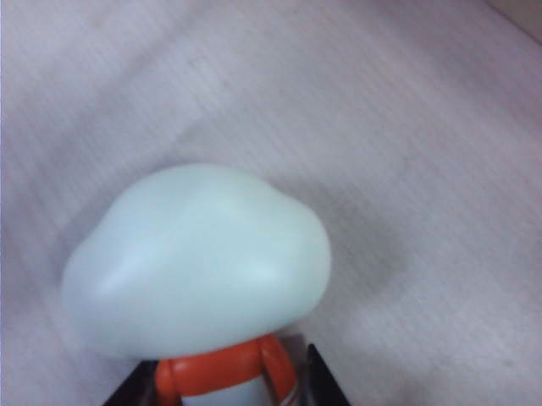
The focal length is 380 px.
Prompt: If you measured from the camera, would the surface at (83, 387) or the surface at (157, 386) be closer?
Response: the surface at (157, 386)

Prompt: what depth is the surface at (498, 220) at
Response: ~4.2 inches

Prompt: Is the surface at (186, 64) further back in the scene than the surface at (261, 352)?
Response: yes

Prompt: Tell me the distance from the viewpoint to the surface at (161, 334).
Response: ~3.0 inches

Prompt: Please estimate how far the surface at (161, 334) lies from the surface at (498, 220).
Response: ~3.6 inches

